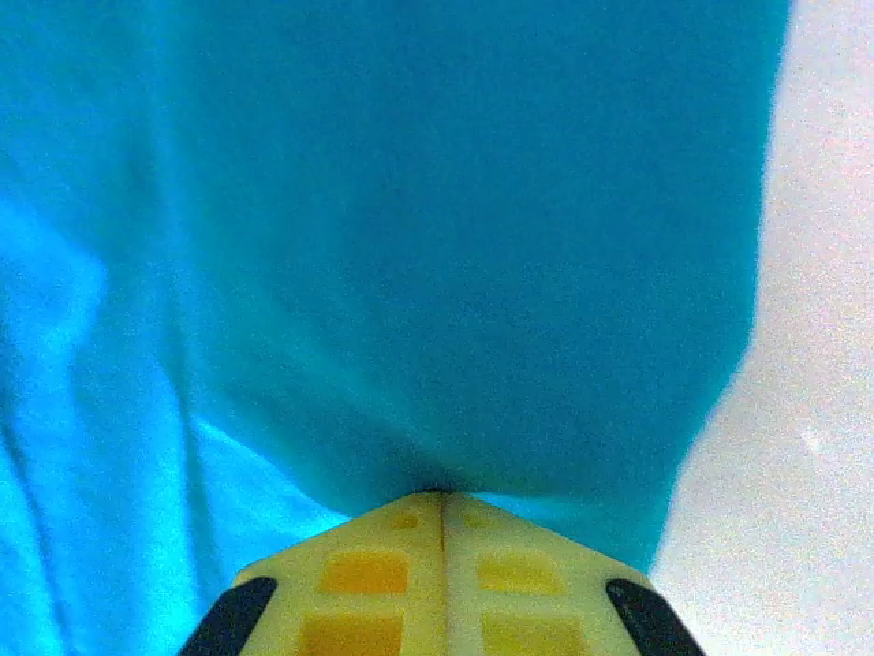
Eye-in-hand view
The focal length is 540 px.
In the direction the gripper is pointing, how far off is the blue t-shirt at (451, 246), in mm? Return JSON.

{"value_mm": 6}

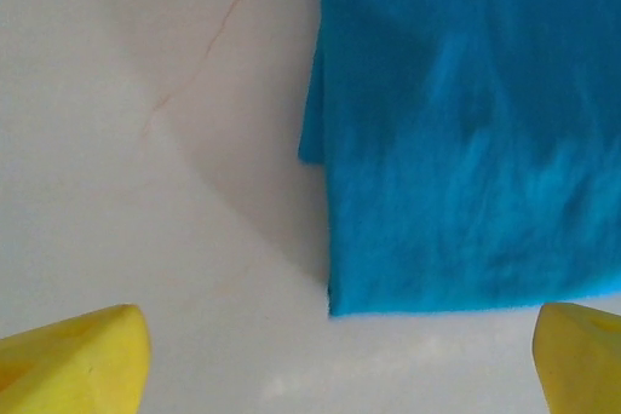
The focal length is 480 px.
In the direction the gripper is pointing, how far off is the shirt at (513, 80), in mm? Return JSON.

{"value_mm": 86}

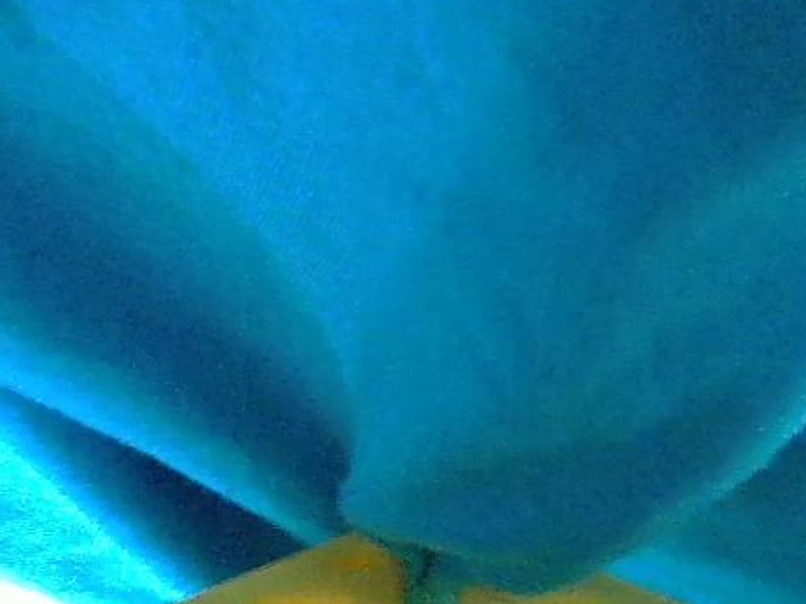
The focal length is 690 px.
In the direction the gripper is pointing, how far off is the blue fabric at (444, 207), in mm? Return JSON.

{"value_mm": 9}

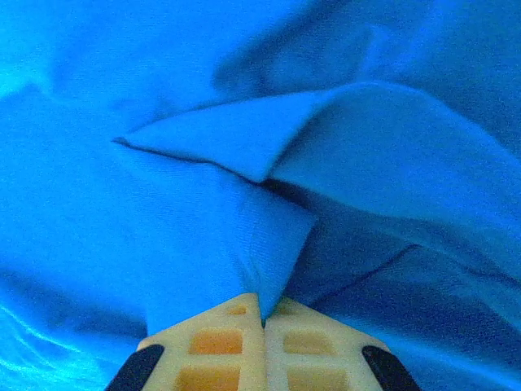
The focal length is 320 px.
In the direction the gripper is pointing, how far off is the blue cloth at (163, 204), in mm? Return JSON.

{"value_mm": 29}

